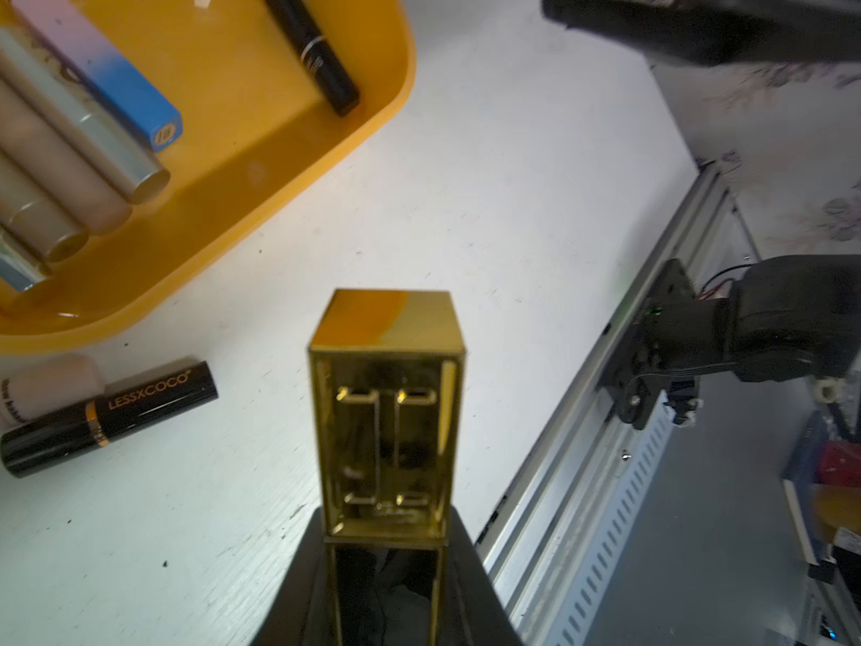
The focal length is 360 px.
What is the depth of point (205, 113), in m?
0.205
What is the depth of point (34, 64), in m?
0.157
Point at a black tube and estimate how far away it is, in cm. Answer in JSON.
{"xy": [324, 68], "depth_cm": 22.7}
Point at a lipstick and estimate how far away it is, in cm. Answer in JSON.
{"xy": [70, 432], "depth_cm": 15.4}
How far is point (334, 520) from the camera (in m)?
0.068
